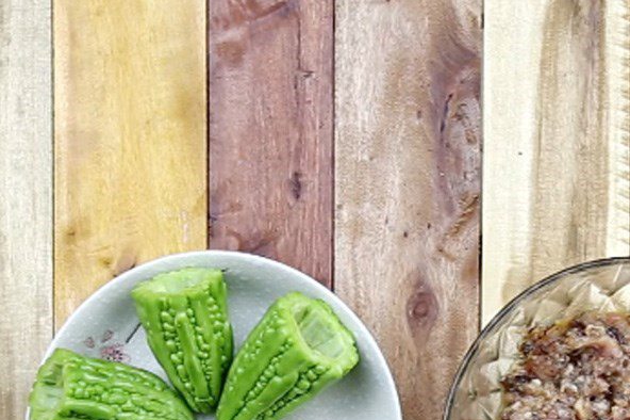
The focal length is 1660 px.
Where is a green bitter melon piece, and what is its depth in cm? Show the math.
Position in the image: (104, 400)
Edges: (34, 385), (194, 419)
Size in the image = √((194 − 34)² + (419 − 385)²) = 164 px
Real size ≈ 8.9 cm
Distance = focal length × real size ÷ size in the image = 1660 × 8.9 ÷ 164 = 90.1 cm
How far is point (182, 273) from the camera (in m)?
0.897
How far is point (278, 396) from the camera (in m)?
0.895
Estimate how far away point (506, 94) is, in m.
0.947
